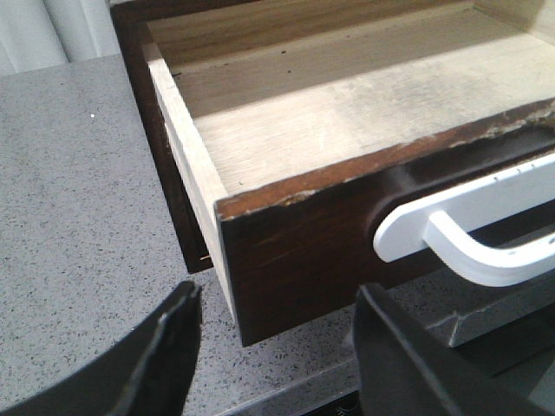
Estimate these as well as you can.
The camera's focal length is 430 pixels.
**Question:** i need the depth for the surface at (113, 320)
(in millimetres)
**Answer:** Close to 321 millimetres.

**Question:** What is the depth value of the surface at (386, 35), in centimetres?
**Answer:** 37.3 centimetres from the camera.

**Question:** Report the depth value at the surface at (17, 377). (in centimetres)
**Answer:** Its depth is about 29.0 centimetres.

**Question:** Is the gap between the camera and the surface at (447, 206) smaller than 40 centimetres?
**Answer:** yep

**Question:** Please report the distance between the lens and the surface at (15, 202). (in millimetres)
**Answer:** Maybe 433 millimetres.

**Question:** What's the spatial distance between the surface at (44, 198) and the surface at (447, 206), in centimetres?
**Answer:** The distance is about 40.7 centimetres.

